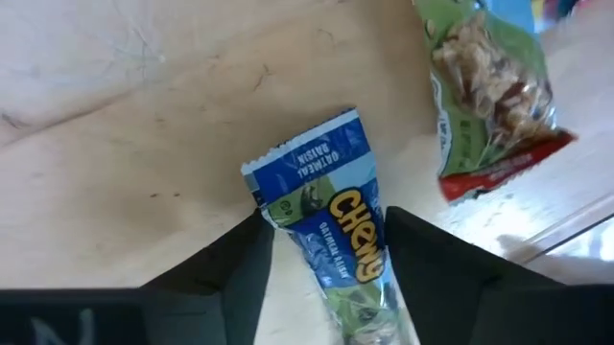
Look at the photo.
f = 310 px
Please state the horizontal and vertical adjustment that aligns the gripper's axis with the green bar @ (x=489, y=105).
a) left: 3.8cm, up: 4.3cm
b) right: 3.8cm, down: 4.3cm
c) right: 3.8cm, up: 4.3cm
d) left: 3.8cm, down: 4.3cm
Answer: c)
how far is the blue Chewy bar @ (x=327, y=230) off the gripper centerline, left or right?
Answer: Left: 0.4cm.
